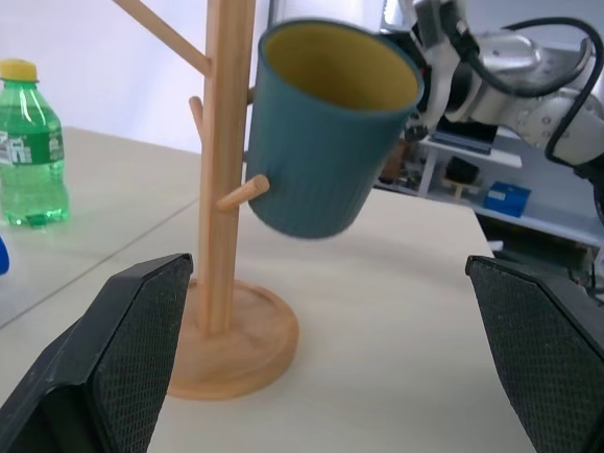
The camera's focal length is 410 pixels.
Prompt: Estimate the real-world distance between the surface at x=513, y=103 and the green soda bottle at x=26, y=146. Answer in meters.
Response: A string stretched from the surface at x=513, y=103 to the green soda bottle at x=26, y=146 would measure 0.441 m.

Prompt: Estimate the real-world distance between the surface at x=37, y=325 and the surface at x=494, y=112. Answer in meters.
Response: A string stretched from the surface at x=37, y=325 to the surface at x=494, y=112 would measure 0.390 m.

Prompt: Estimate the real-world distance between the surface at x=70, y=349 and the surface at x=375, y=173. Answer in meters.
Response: A string stretched from the surface at x=70, y=349 to the surface at x=375, y=173 would measure 0.194 m.

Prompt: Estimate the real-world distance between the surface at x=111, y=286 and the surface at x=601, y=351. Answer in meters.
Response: A string stretched from the surface at x=111, y=286 to the surface at x=601, y=351 would measure 0.081 m.

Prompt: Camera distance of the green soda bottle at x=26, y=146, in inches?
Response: Relative to the camera, the green soda bottle at x=26, y=146 sits at a depth of 15.6 in.

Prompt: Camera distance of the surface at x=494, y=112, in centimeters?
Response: The estimated depth of the surface at x=494, y=112 from the camera is 33.2 cm.

